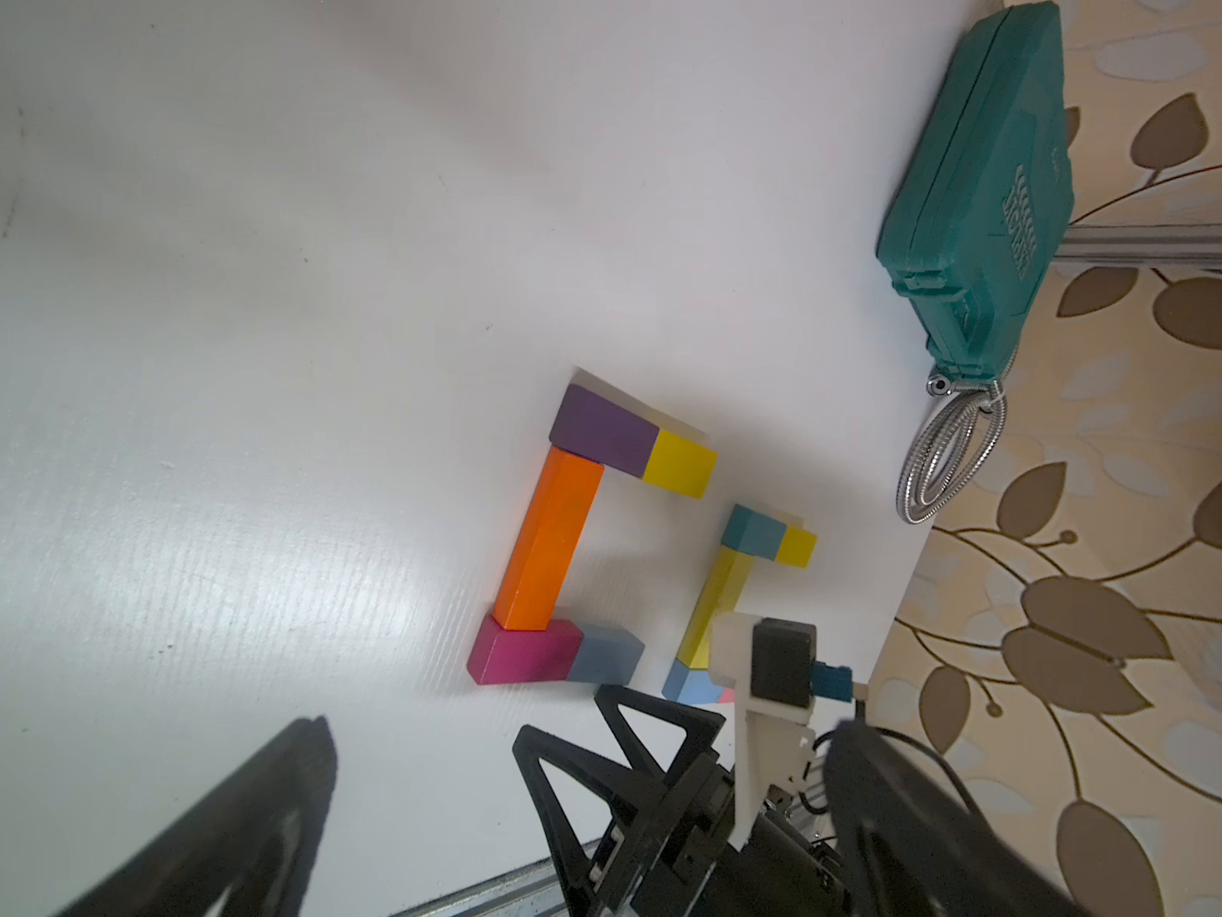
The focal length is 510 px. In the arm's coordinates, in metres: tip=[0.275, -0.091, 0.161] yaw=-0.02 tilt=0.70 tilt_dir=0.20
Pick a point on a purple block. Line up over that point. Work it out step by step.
Purple block: at (602, 429)
Going straight down, the gripper lands at: (343, 495)
Error right in the image: about 0.120 m
Error up in the image: about 0.007 m
Image right, in the arm's axes = (cos(yaw), sin(yaw)) = (cos(-0.02), sin(-0.02)) = (1.000, -0.020)
Image up, in the arm's axes = (-sin(yaw), cos(yaw)) = (0.020, 1.000)
Move = error right * image right + error up * image up = 0.120 * (1.000, -0.020) + 0.007 * (0.020, 1.000) = (0.120, 0.005) m
Goal = tip + move = (0.275, -0.091) + (0.120, 0.005) = (0.395, -0.086) m
Length of the move = sqrt(0.120^2 + 0.005^2) = 0.120 m
Already lined up (within 0.02 m)? 0.120 >= 0.02, so no
